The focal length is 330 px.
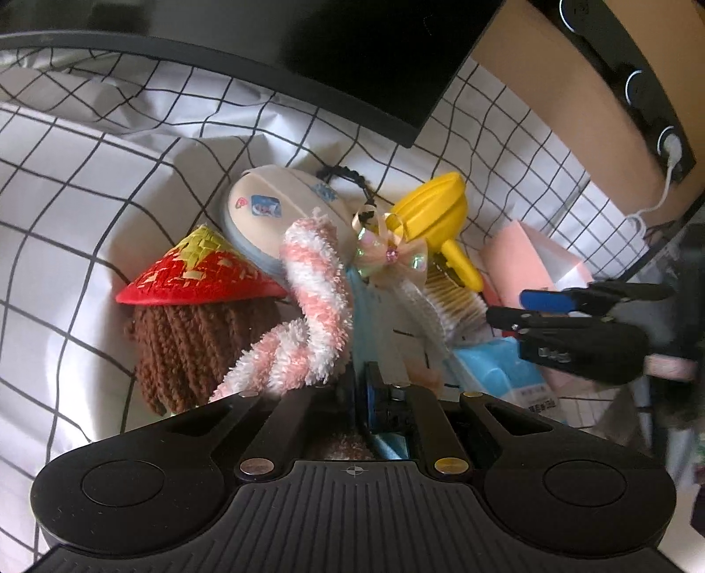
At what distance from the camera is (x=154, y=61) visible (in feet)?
0.716

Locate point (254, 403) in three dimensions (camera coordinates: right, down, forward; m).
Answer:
(-0.028, 0.031, 0.082)

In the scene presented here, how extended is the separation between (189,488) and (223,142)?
0.229 meters

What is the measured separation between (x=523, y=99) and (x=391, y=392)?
413 millimetres

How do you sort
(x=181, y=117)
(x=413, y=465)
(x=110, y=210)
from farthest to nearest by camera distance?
(x=181, y=117), (x=110, y=210), (x=413, y=465)

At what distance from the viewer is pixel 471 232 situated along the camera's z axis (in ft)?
1.267

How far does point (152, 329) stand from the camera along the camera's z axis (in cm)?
11.6

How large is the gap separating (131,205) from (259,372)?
0.121 meters

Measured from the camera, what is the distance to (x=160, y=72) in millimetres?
226

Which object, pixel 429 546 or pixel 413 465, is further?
pixel 413 465

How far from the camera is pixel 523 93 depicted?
324 mm

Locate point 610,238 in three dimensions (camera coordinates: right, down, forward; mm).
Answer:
(441, -88, 439)

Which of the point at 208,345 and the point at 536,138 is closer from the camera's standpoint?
the point at 208,345

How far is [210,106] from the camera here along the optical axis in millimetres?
246

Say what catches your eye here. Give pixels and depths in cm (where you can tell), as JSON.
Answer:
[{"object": "white grid-pattern cloth", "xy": [88, 185], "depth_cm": 12.9}, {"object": "light blue packet", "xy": [498, 375], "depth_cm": 22.8}, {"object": "black cord", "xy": [348, 176]}, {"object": "pink-and-white fuzzy sock", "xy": [315, 304]}, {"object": "iridescent ribbon bow", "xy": [390, 254], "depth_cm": 23.5}, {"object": "yellow plastic funnel-shaped toy", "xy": [434, 212], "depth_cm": 24.3}]

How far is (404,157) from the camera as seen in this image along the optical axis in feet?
1.042

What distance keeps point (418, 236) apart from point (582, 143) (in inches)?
13.71

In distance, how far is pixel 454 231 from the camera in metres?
0.254
